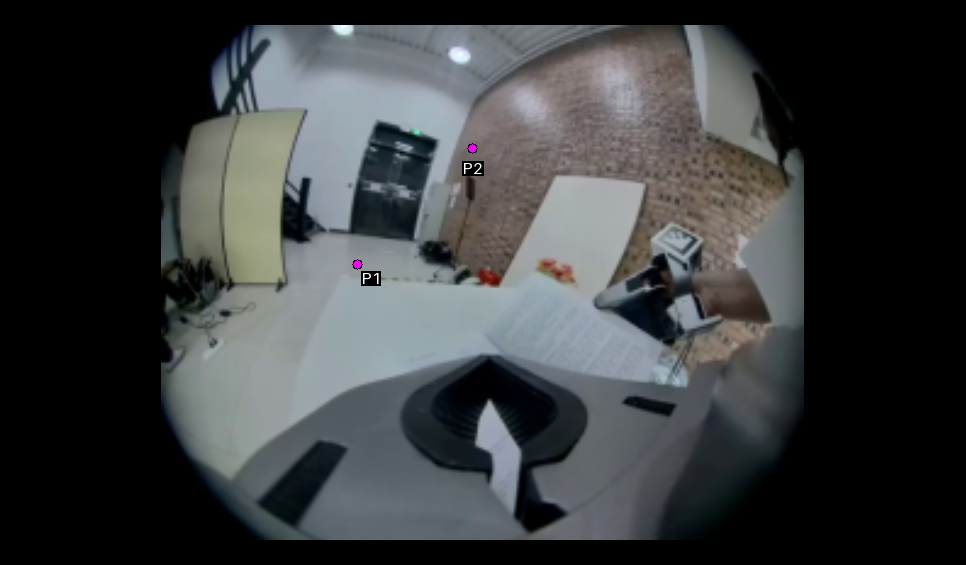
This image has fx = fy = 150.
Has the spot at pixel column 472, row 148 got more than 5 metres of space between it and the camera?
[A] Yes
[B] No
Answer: B
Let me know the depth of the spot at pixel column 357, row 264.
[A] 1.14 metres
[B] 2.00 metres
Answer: B
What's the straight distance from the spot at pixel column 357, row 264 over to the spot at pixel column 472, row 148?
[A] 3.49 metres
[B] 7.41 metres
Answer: A
